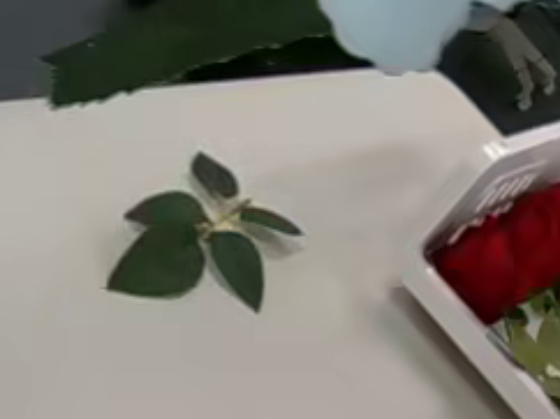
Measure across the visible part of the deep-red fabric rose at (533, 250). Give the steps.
Actual span ≈ 6.4 cm
Edge pixels: (509, 211), (552, 280)
Span in the image = sqrt((552 - 509)^2 + (280 - 211)^2) = 81 px
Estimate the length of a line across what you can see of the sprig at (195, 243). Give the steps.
Actual span ≈ 9.2 cm
Edge pixels: (133, 207), (263, 283)
Span in the image = sqrt((263 - 133)^2 + (283 - 207)^2) = 151 px
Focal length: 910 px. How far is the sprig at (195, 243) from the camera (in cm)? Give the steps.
Distance from the camera = focal length * actual span / span in the image = 910 * 9.2 / 151 = 55.4 cm
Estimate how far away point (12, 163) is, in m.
0.506
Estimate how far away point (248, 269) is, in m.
0.570
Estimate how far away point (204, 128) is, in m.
0.649
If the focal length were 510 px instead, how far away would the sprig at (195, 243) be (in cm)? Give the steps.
Distance from the camera = focal length * actual span / span in the image = 510 * 9.2 / 151 = 31.1 cm
